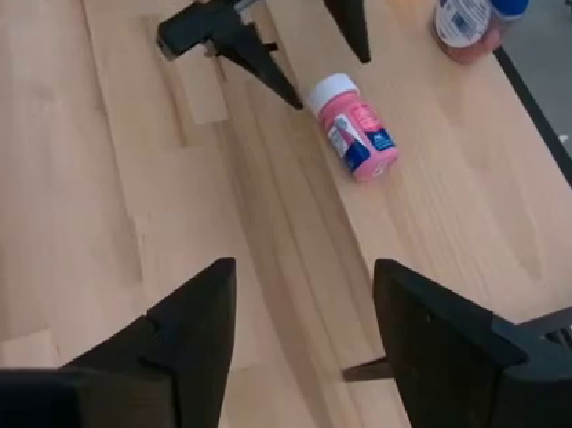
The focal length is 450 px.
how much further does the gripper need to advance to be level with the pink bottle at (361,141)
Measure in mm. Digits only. 222
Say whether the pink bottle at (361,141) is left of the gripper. No.
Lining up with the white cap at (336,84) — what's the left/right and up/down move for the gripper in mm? right 40 and up 18
